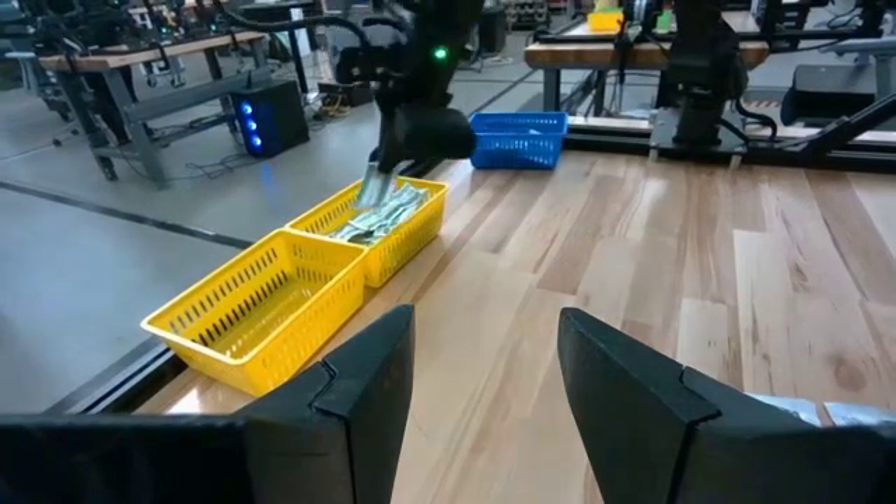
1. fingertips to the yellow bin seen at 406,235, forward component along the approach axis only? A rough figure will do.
0.35 metres from the fingertips.
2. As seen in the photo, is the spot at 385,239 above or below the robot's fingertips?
In the photo, the spot at 385,239 is above the robot's fingertips.
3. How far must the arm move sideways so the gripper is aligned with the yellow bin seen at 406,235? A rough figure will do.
For the yellow bin seen at 406,235: 0.06 metres to the left.
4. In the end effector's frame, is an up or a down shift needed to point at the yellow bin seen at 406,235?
In gripper coordinates, the vertical direction toward the yellow bin seen at 406,235 is down.
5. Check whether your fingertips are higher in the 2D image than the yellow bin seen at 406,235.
No.
